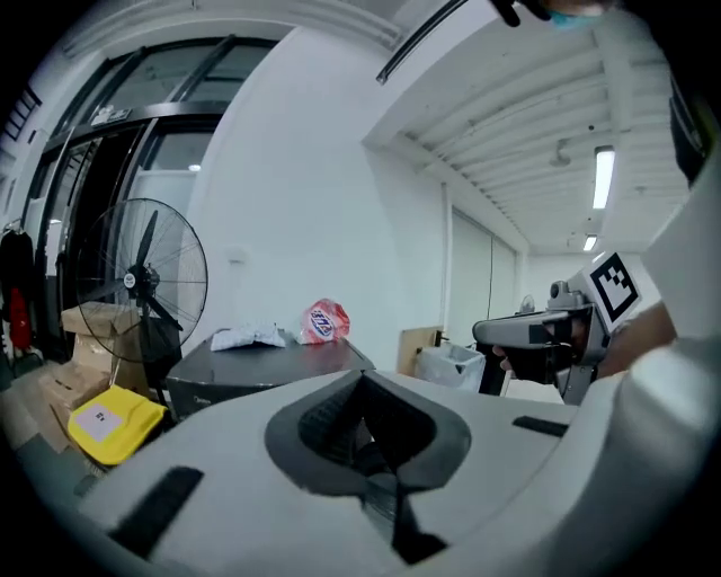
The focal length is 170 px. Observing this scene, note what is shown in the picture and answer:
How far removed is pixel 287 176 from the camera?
104.6 cm

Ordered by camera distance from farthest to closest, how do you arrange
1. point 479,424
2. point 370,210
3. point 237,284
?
point 370,210, point 237,284, point 479,424

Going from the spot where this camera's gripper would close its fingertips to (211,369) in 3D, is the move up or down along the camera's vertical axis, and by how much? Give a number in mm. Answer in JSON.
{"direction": "down", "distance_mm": 173}

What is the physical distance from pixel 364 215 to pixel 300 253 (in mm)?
611

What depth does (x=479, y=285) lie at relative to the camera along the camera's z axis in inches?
102.34

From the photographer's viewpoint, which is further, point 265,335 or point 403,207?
point 403,207

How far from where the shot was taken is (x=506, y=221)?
9.099 ft

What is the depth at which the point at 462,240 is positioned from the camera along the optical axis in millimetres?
2316

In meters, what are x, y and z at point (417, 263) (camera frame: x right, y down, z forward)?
(0.580, -0.247, 1.636)

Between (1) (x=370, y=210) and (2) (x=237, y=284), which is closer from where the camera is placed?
(2) (x=237, y=284)

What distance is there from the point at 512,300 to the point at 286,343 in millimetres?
5231

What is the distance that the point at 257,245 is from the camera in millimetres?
998

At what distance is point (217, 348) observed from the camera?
18.48 inches

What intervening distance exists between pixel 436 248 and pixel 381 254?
2.568 feet

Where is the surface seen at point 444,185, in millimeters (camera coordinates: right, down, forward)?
(1093, -1318, 1856)

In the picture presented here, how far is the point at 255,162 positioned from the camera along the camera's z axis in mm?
931

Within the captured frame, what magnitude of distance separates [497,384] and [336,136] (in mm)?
2947

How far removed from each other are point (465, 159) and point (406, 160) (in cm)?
79.4

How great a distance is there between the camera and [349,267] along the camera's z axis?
4.254 ft

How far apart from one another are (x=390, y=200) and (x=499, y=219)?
281.8 centimetres

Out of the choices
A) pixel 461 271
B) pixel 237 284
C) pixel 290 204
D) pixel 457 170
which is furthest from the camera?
pixel 461 271

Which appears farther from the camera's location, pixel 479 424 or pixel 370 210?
pixel 370 210

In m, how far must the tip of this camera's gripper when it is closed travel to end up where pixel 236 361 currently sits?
0.53

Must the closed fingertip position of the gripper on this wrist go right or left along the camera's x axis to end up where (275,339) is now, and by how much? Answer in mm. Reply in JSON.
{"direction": "left", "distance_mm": 334}

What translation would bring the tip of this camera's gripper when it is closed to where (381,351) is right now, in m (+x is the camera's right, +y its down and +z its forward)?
(0.190, 0.512, 1.348)

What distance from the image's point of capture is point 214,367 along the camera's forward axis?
36.7 centimetres

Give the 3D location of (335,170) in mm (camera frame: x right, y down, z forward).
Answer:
(-193, -943, 1203)
